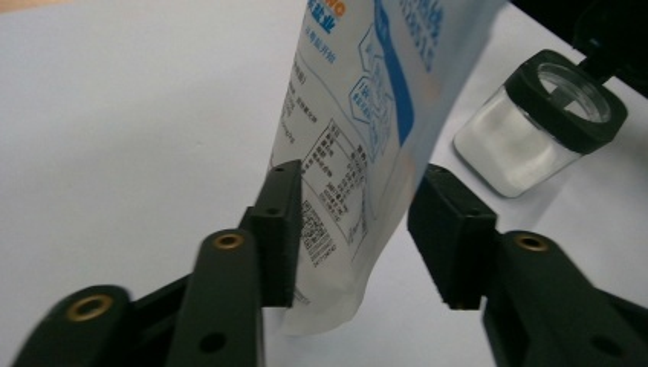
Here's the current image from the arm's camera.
width of the jar at (537, 126) in scene (cm) ... 6.7
Euclidean the pouch at (359, 92)–the jar at (537, 126) (cm) ... 19.3
